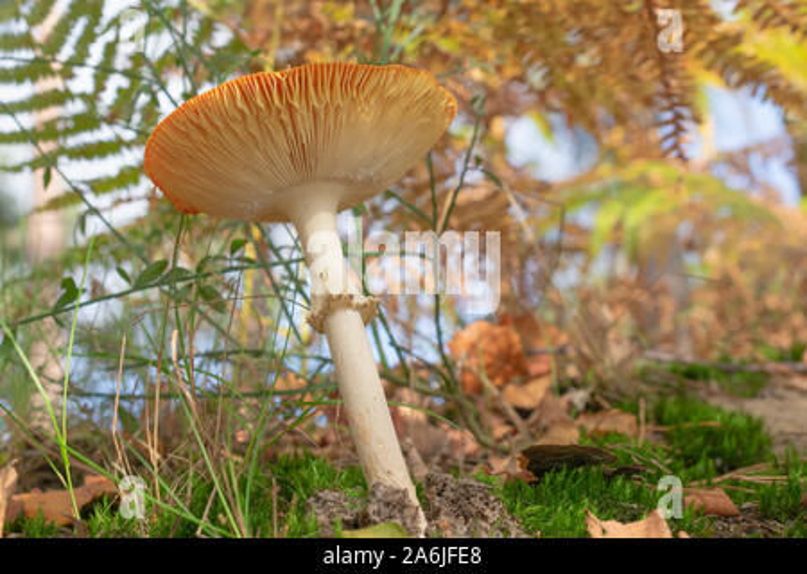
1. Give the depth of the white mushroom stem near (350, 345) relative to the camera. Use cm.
About 25.6 cm.
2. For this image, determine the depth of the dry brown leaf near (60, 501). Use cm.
About 28.5 cm.
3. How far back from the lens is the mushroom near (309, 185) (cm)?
About 26.7 cm.
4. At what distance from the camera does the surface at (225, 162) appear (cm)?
About 25.0 cm.
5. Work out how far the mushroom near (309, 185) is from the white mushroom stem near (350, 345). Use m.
About 0.062 m.
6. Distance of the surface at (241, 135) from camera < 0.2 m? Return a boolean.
False
